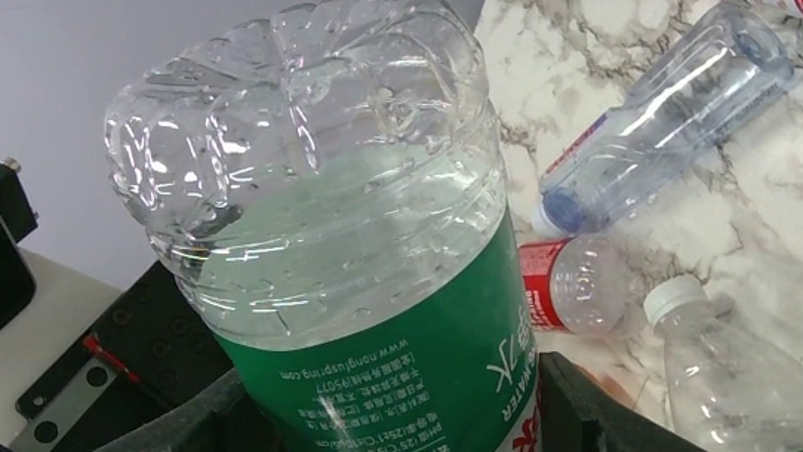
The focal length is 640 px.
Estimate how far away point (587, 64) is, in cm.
48.2
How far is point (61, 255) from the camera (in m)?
0.662
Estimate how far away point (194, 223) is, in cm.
9.2
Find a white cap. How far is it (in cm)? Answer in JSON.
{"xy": [680, 291], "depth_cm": 33.5}
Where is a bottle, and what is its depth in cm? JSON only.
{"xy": [719, 77], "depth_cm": 33.1}
